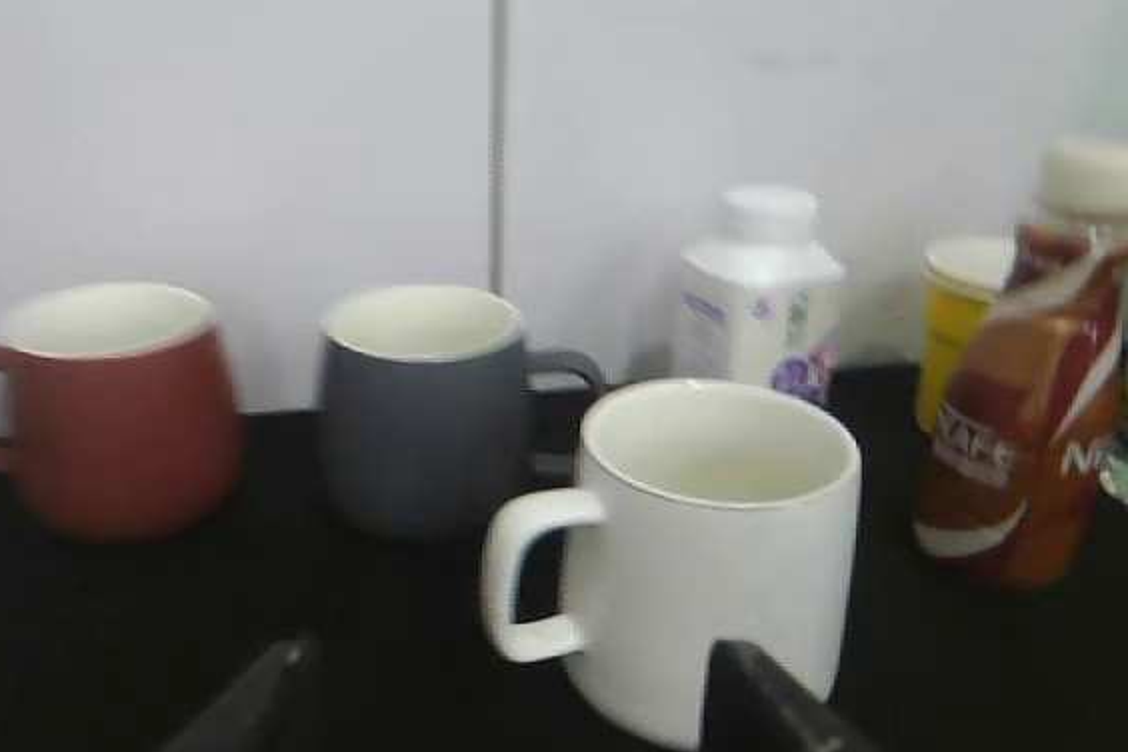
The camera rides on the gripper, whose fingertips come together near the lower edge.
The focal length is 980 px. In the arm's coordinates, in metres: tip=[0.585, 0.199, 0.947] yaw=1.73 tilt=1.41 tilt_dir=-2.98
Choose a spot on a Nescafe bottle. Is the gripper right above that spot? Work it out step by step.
Nescafe bottle: at (1029, 411)
Going straight down, the gripper lands: below the image
Offset right in the image ≈ 0.184 m
Offset up in the image ≈ 0.220 m
Image right, in the arm's axes = (cos(yaw), sin(yaw)) = (cos(1.73), sin(1.73)) = (-0.159, 0.987)
Image up, in the arm's axes = (-sin(yaw), cos(yaw)) = (-0.987, -0.159)
Move = offset right × image right + offset up × image up = 0.184 × (-0.159, 0.987) + 0.220 × (-0.987, -0.159) = (-0.246, 0.147) m
Goal = tip + move = (0.585, 0.199) + (-0.246, 0.147) = (0.339, 0.346) m
Distance to move = √((-0.246)² + 0.147²) = 0.287 m
Lined up (within 0.02 m)? 0.287 ≥ 0.02, so no
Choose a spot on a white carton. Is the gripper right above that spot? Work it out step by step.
White carton: at (759, 291)
Going straight down, the gripper lands: below the image
Offset right in the image ≈ 0.109 m
Offset up in the image ≈ 0.304 m
Image right, in the arm's axes = (cos(yaw), sin(yaw)) = (cos(1.73), sin(1.73)) = (-0.159, 0.987)
Image up, in the arm's axes = (-sin(yaw), cos(yaw)) = (-0.987, -0.159)
Move = offset right × image right + offset up × image up = 0.109 × (-0.159, 0.987) + 0.304 × (-0.987, -0.159) = (-0.317, 0.059) m
Goal = tip + move = (0.585, 0.199) + (-0.317, 0.059) = (0.268, 0.258) m
Distance to move = √((-0.317)² + 0.059²) = 0.322 m
Lined up (within 0.02 m)? 0.322 ≥ 0.02, so no
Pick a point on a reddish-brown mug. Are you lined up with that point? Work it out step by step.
Reddish-brown mug: at (111, 407)
Going straight down, the gripper lands: below the image
Offset right in the image ≈ -0.142 m
Offset up in the image ≈ 0.237 m
Image right, in the arm's axes = (cos(yaw), sin(yaw)) = (cos(1.73), sin(1.73)) = (-0.159, 0.987)
Image up, in the arm's axes = (-sin(yaw), cos(yaw)) = (-0.987, -0.159)
Move = offset right × image right + offset up × image up = -0.142 × (-0.159, 0.987) + 0.237 × (-0.987, -0.159) = (-0.211, -0.178) m
Goal = tip + move = (0.585, 0.199) + (-0.211, -0.178) = (0.374, 0.021) m
Distance to move = √((-0.211)² + (-0.178)²) = 0.276 m
Lined up (within 0.02 m)? 0.276 ≥ 0.02, so no
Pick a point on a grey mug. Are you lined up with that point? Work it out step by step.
Grey mug: at (431, 407)
Going straight down, the gripper lands: below the image
Offset right in the image ≈ -0.024 m
Offset up in the image ≈ 0.235 m
Image right, in the arm's axes = (cos(yaw), sin(yaw)) = (cos(1.73), sin(1.73)) = (-0.159, 0.987)
Image up, in the arm's axes = (-sin(yaw), cos(yaw)) = (-0.987, -0.159)
Move = offset right × image right + offset up × image up = -0.024 × (-0.159, 0.987) + 0.235 × (-0.987, -0.159) = (-0.228, -0.061) m
Goal = tip + move = (0.585, 0.199) + (-0.228, -0.061) = (0.357, 0.138) m
Distance to move = √((-0.228)² + (-0.061)²) = 0.236 m
Lined up (within 0.02 m)? 0.236 ≥ 0.02, so no
